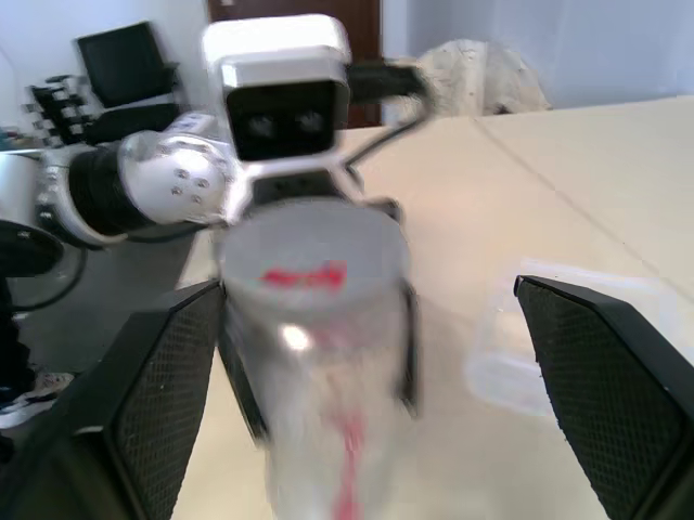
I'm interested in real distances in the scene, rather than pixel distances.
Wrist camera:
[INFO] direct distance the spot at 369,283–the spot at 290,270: 1.9 cm
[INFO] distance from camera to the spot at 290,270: 10.1 cm
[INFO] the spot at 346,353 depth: 9.7 cm
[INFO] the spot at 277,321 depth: 9.5 cm
